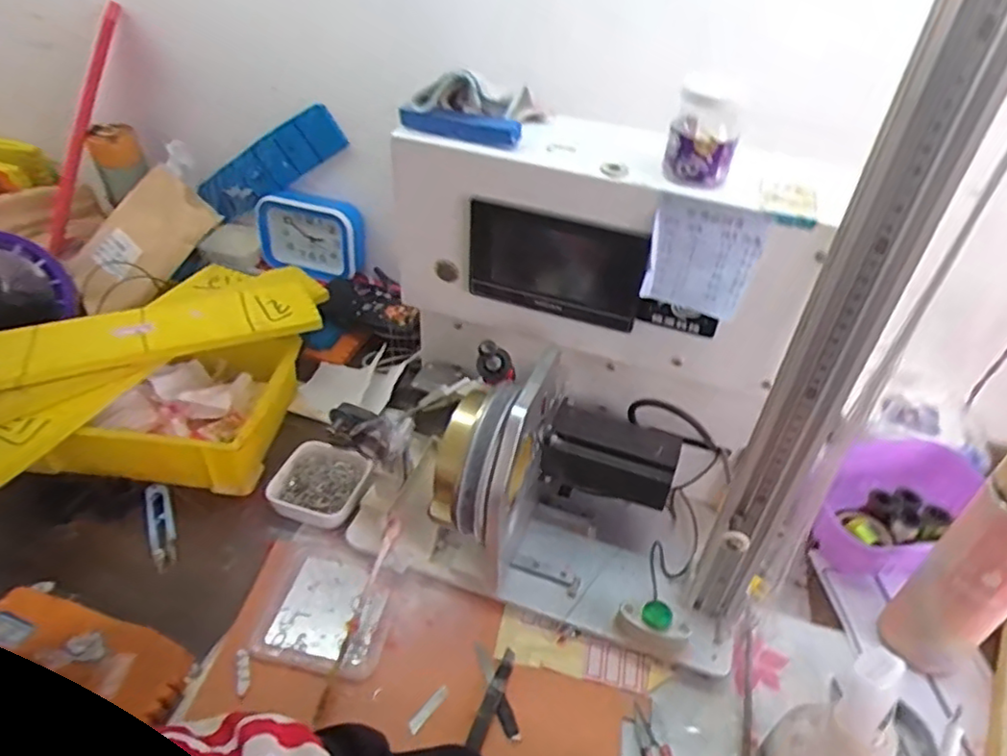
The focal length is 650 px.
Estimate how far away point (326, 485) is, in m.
0.620
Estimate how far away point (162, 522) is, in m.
0.596
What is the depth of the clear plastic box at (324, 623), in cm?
54.9
